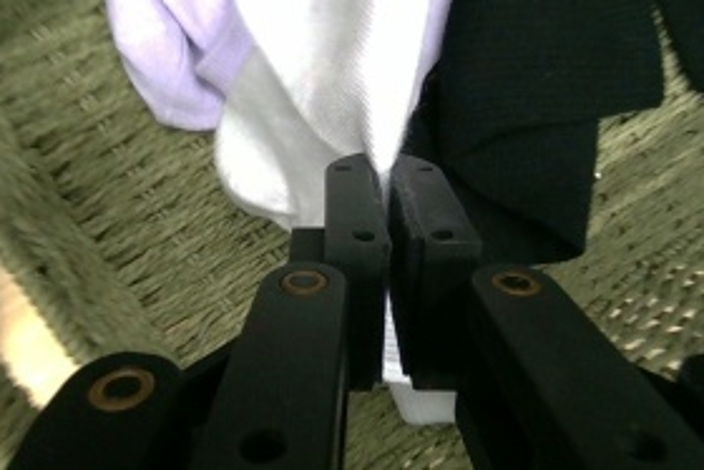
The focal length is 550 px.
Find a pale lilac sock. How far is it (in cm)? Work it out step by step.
Position in the image: (167, 18)
Edge pixels: (112, 30), (235, 5)
Size in pixels = √((235 - 112)² + (30 - 5)²) = 126 px
Real size ≈ 4.2 cm
Depth = focal length × real size / size in pixels = 550 × 4.2 / 126 = 18.3 cm
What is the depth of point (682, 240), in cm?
23.6
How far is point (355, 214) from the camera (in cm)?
9.4
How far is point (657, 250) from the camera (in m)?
0.237
